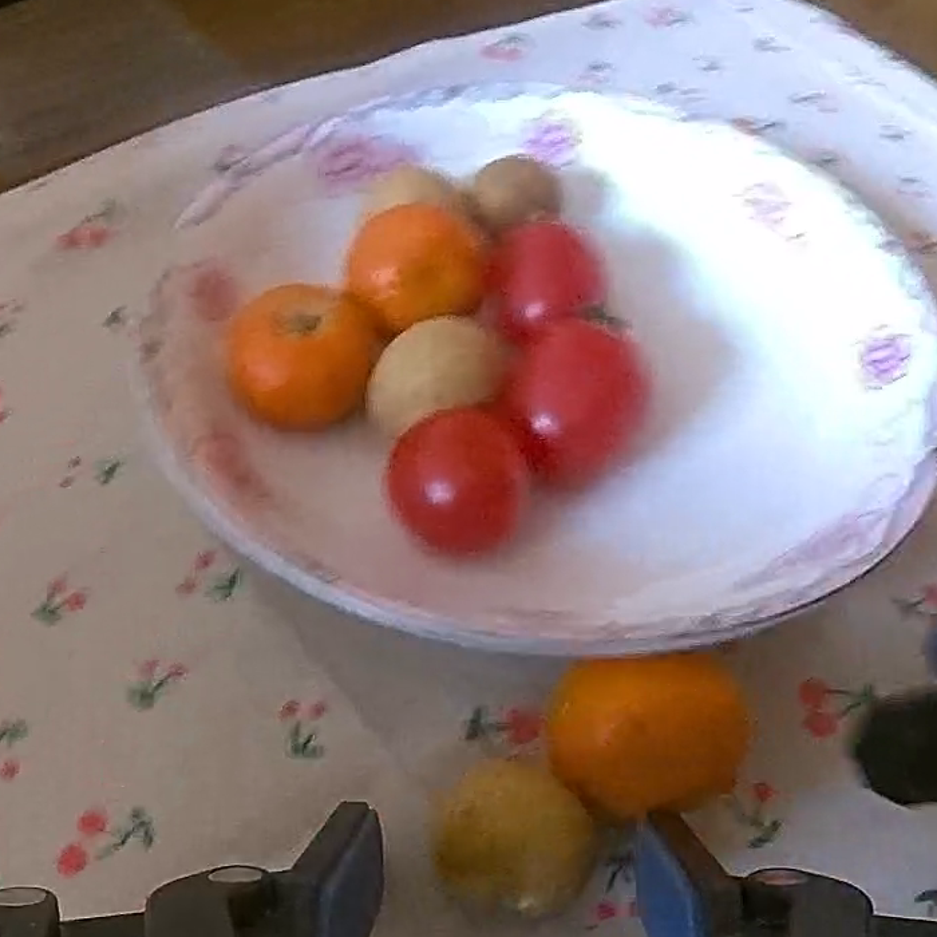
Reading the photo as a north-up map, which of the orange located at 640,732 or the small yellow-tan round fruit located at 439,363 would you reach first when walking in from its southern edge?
the orange

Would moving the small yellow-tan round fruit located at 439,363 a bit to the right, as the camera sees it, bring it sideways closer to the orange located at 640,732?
yes

